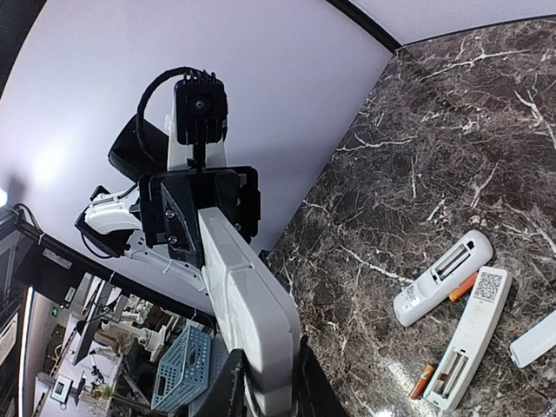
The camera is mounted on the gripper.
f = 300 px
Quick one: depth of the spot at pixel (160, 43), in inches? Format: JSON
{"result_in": 25.2}
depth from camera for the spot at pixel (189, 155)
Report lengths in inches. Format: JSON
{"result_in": 9.4}
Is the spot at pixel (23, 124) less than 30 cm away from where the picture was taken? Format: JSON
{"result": false}
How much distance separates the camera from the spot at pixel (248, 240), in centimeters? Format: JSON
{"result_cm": 26.7}
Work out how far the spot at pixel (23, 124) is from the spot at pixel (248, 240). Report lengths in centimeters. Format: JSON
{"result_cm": 79.9}
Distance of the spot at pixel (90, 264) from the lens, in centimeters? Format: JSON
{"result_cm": 76.3}
